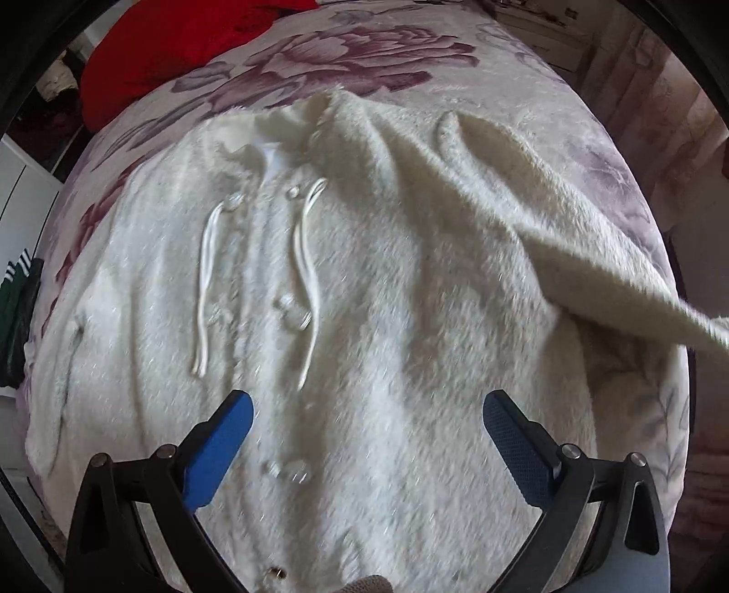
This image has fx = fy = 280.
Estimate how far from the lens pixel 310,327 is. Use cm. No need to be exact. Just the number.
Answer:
19
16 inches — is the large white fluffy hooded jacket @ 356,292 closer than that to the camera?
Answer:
Yes
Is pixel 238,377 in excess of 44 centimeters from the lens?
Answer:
No
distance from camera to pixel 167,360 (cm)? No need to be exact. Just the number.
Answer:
19
